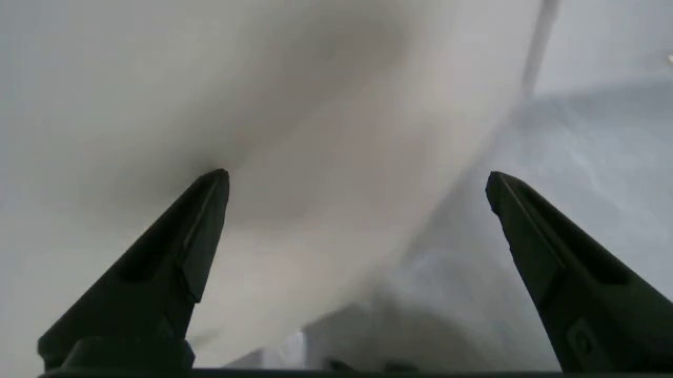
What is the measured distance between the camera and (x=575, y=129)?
0.579m

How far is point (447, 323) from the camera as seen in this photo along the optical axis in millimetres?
618

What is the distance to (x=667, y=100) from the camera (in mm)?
534

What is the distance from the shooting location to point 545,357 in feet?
1.797

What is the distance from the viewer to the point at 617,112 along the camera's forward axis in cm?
55.7

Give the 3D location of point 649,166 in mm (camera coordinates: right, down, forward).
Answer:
(490, -33, 531)

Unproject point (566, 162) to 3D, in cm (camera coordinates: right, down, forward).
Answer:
(39.1, -4.3, 57.7)

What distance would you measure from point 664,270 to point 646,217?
79 millimetres

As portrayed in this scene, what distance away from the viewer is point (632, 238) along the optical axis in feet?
1.731

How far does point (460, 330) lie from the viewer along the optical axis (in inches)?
23.92

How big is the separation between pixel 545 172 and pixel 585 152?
0.219ft

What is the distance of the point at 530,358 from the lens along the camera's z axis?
55.6cm

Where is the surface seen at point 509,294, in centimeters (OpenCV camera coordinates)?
(29.8, 18.2, 58.3)

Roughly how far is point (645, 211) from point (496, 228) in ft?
0.694

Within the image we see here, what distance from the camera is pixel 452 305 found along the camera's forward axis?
618 millimetres

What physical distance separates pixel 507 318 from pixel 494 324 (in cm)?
2.4
